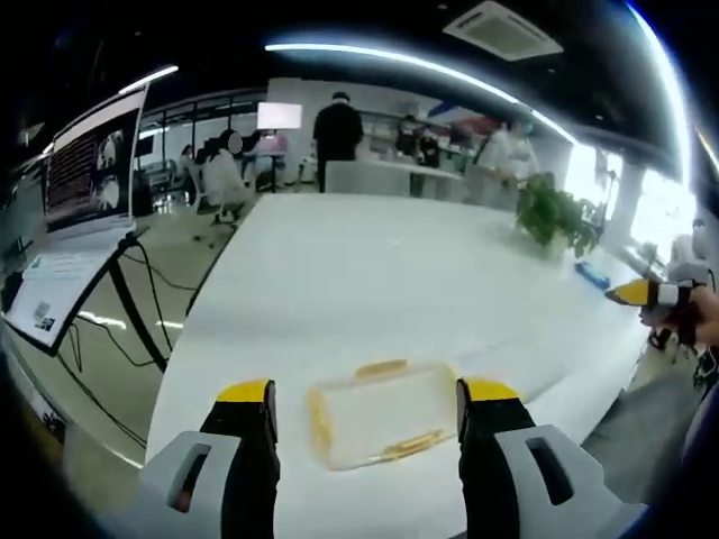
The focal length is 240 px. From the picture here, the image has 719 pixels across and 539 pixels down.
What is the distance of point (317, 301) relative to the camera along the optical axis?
1.326ft

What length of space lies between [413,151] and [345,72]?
6.296 ft

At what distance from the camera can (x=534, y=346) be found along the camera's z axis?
33.5 cm

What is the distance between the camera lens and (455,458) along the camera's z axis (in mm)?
184

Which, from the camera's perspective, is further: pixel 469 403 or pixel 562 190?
pixel 562 190

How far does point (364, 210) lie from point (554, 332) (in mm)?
774

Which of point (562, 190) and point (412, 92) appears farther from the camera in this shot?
point (412, 92)

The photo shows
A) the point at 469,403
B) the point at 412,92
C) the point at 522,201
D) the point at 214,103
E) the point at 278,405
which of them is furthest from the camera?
the point at 412,92

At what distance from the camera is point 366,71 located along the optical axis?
3.05 m

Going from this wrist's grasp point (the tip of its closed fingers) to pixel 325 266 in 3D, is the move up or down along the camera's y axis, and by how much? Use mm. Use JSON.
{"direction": "up", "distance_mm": 61}

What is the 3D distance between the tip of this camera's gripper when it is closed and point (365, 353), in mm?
200

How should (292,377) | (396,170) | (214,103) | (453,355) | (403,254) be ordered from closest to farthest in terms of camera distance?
(292,377)
(453,355)
(403,254)
(396,170)
(214,103)

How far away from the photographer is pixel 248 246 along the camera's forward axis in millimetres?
563

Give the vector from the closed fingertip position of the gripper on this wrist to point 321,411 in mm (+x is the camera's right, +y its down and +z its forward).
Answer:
(-47, 106, 107)

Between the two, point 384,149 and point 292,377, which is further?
point 384,149

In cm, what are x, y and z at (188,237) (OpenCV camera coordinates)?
(-218.8, -42.0, 231.9)

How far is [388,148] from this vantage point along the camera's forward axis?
12.004 ft

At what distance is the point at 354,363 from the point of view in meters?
0.30

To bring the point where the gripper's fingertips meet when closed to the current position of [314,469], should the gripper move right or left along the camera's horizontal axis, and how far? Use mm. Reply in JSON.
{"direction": "left", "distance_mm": 48}

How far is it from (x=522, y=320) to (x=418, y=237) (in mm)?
409

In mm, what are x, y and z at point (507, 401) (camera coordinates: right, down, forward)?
(54, 50, 70)

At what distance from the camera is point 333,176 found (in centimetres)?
105.2

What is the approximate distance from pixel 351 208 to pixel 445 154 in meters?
3.43

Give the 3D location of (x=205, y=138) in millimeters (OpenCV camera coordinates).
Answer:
(-2806, -2313, 2967)

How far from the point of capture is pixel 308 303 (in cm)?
39.5

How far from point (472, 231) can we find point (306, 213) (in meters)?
0.63

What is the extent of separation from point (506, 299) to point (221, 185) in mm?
2004
